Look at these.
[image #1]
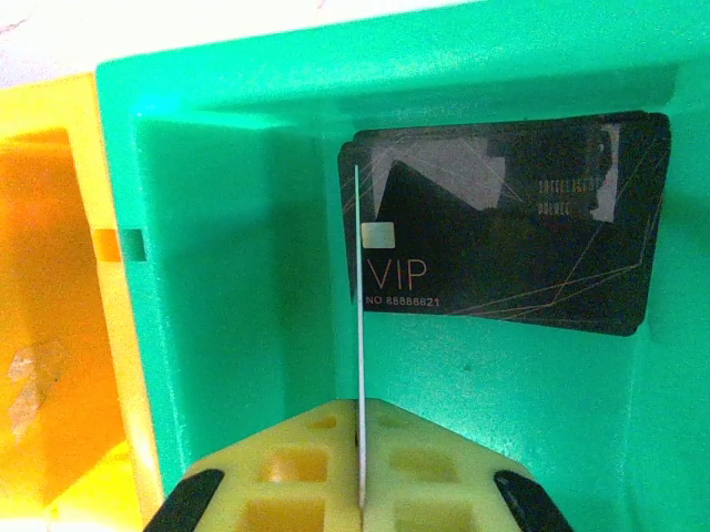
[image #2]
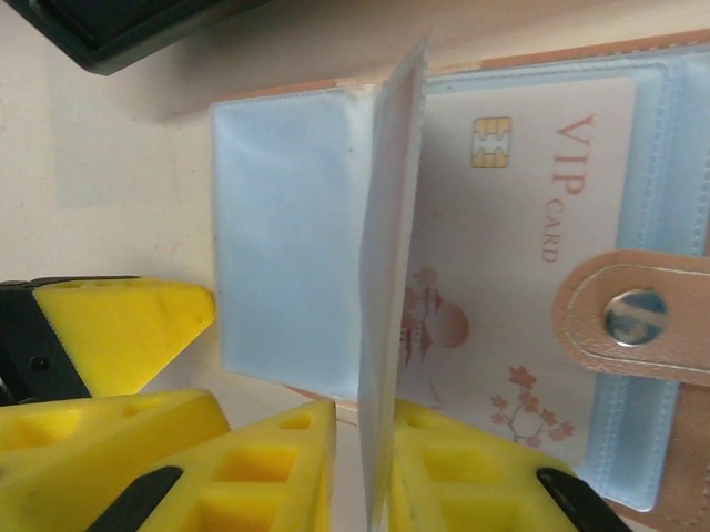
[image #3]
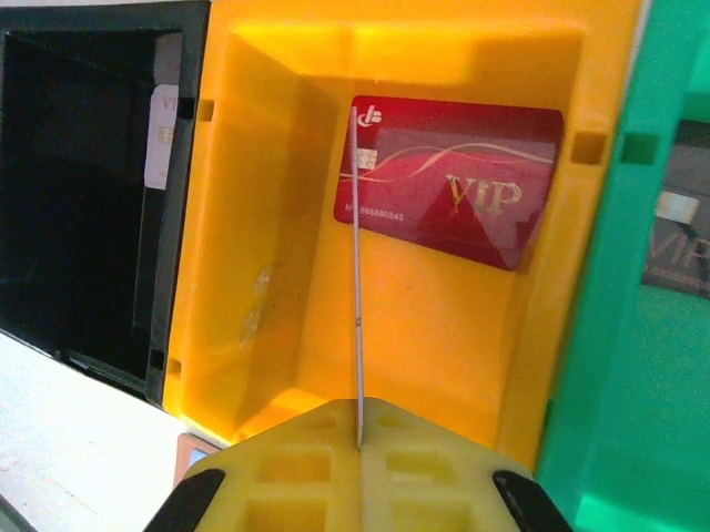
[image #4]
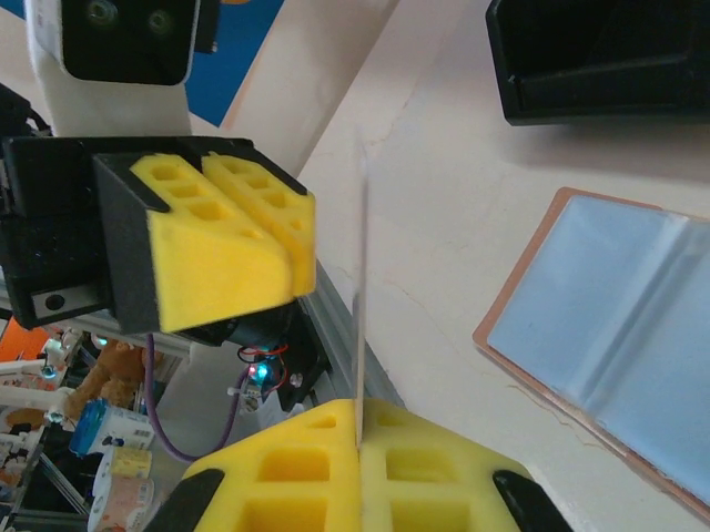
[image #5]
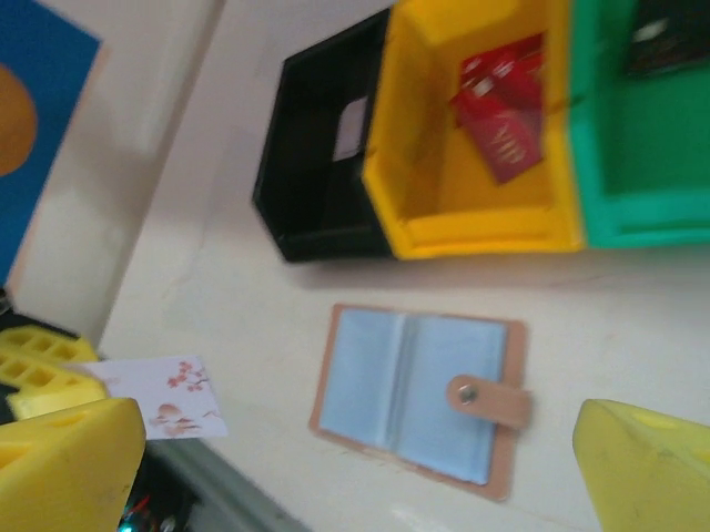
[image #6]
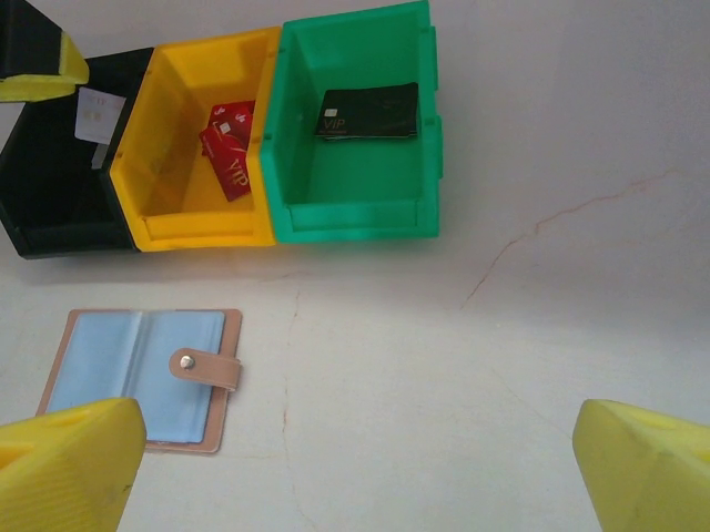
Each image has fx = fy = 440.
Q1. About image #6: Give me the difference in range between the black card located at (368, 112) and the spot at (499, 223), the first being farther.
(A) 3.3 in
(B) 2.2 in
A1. B

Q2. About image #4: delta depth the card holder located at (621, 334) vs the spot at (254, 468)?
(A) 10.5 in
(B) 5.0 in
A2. B

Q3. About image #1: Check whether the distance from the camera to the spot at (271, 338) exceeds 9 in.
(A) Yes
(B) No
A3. B

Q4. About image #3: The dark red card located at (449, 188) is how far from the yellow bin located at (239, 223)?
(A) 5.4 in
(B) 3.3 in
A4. B

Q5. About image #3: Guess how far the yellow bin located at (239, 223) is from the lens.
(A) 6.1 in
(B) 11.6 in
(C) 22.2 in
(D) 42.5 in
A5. A

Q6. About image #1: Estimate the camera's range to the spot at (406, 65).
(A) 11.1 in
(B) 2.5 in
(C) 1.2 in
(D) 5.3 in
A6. B

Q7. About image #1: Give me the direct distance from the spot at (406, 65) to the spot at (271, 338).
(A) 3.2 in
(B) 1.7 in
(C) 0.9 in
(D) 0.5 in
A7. A

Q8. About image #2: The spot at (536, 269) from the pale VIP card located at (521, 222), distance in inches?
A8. 0.4 in

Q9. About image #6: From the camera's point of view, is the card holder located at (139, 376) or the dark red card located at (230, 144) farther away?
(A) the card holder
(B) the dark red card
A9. B

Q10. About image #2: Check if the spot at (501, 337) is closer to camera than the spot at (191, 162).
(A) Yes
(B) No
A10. A

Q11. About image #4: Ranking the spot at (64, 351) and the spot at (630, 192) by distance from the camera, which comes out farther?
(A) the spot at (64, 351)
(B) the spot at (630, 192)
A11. A

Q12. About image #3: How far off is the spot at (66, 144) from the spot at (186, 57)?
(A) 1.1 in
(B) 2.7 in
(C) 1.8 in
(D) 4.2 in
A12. D

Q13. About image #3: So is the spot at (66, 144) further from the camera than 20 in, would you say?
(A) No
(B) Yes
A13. A

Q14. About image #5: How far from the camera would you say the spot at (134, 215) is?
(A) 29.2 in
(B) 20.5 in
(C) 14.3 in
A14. A

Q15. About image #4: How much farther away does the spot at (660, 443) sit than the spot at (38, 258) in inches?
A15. 0.9 in

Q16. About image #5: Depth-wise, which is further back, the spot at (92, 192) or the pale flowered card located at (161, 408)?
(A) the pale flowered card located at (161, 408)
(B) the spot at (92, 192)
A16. B

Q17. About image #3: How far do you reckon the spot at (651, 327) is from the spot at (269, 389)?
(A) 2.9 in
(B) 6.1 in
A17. B

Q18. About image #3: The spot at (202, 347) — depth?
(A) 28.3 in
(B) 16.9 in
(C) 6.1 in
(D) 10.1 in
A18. C

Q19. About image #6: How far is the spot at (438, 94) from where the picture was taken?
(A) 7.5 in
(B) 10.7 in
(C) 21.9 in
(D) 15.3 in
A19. D

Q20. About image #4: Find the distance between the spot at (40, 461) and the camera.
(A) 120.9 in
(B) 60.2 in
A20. A

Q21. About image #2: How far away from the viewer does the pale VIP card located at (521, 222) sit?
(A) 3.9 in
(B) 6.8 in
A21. A

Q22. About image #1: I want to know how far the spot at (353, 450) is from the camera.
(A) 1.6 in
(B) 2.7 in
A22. B

